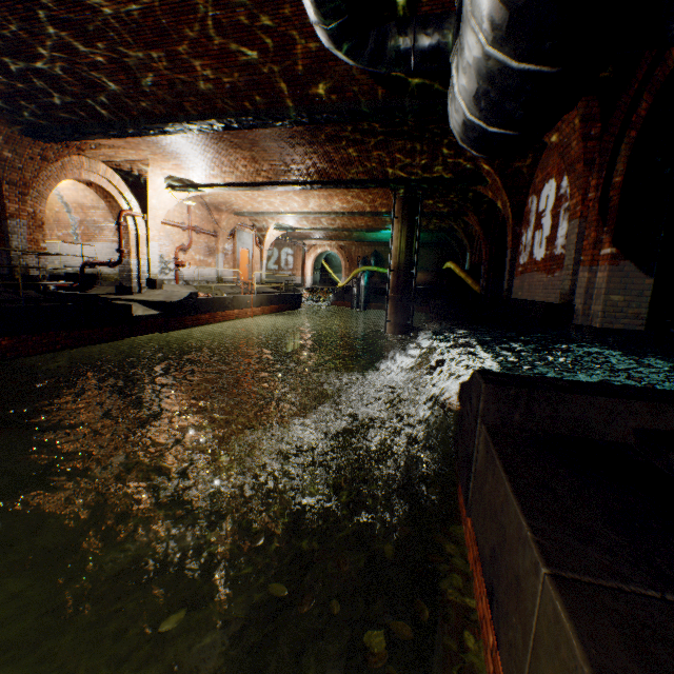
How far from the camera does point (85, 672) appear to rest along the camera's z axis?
17.4 ft

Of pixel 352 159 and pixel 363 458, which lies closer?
pixel 352 159

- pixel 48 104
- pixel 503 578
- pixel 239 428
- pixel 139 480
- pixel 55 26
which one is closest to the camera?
pixel 503 578

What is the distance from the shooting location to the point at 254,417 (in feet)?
49.3

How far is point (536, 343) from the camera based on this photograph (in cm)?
586

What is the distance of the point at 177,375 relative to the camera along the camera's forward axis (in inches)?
531

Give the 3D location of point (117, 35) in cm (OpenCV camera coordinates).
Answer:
(-363, -499, 557)

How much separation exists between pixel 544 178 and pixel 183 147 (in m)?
10.3

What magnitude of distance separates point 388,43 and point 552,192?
5615mm

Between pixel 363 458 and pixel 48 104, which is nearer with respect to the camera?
pixel 48 104

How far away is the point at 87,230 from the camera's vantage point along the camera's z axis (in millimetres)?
14734

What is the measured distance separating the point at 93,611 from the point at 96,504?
2.96m

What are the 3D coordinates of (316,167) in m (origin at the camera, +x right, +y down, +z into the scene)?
(-0.68, -5.58, 11.12)

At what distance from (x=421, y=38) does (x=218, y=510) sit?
34.8ft

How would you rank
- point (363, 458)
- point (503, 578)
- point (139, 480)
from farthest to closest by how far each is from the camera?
point (363, 458) > point (139, 480) > point (503, 578)

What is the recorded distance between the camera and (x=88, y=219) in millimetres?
14547

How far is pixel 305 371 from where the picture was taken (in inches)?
896

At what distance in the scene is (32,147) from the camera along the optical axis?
915cm

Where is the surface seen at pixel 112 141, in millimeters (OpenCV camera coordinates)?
(-6526, -5670, 9781)

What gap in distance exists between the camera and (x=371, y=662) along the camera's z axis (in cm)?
190

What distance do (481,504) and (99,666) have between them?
7164 mm

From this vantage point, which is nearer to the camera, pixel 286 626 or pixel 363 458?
pixel 286 626

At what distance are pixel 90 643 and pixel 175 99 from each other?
10331mm
